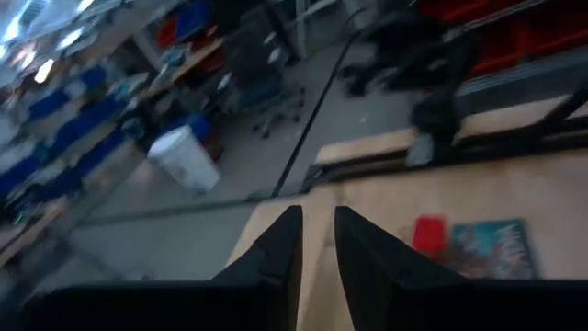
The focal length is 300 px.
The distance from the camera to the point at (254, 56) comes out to 10 feet.
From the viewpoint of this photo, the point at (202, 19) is 15 feet away.
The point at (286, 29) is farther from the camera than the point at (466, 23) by 11 feet.
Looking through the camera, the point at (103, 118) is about 17 feet away.
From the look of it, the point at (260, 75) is 11 feet from the camera.
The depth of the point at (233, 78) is 11 feet.
